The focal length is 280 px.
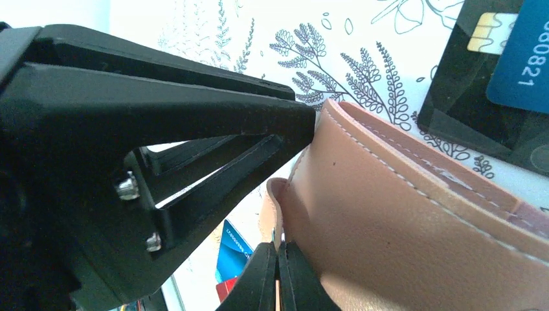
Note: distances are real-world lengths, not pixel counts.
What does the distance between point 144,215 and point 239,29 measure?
109 millimetres

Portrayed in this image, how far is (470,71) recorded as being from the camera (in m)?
0.068

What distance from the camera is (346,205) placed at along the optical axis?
3.17 inches

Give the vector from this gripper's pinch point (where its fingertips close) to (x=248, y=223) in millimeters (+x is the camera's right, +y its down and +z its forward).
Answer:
(-17, 3, 60)

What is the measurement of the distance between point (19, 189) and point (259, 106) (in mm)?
55

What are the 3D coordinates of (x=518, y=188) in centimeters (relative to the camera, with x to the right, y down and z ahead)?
(5.7, 0.7, 6.4)

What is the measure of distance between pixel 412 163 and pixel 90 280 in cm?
8.6

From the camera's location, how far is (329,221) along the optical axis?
8.7 centimetres

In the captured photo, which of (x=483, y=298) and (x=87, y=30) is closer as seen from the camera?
(x=483, y=298)

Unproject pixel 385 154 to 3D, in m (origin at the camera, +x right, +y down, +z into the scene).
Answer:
(0.029, -0.001, 0.073)

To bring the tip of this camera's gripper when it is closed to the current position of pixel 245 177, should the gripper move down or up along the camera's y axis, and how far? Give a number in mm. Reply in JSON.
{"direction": "up", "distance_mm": 27}

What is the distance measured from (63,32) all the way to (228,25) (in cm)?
9.2

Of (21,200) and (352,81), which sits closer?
(21,200)

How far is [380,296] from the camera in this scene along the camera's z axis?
72mm

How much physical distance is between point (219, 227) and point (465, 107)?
6.10 inches

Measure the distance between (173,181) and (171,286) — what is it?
221 millimetres

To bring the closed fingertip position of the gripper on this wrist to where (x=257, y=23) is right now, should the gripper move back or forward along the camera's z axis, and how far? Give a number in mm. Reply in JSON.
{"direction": "forward", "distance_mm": 36}

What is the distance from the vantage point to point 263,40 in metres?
0.129

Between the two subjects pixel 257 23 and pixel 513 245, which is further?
pixel 257 23

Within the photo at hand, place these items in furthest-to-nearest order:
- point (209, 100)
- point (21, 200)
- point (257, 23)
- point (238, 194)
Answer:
point (257, 23)
point (238, 194)
point (209, 100)
point (21, 200)

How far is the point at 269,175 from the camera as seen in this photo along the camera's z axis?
0.099m

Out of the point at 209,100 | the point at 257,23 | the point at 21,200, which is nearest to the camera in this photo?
the point at 21,200

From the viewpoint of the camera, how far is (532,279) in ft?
0.166

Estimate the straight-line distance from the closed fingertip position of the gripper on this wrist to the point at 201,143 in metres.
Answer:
0.055

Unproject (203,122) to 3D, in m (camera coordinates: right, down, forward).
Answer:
(-0.018, -0.009, 0.070)

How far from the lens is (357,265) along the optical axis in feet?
0.255

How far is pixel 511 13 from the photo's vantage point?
0.201ft
